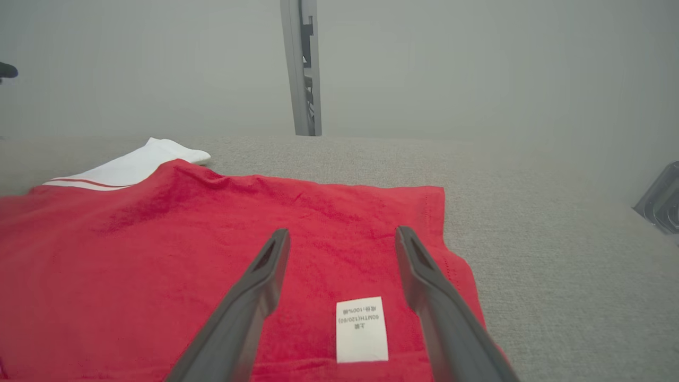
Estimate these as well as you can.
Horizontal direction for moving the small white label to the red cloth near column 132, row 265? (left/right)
Left
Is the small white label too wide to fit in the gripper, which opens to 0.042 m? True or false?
False
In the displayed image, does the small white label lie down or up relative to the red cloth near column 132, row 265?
Down
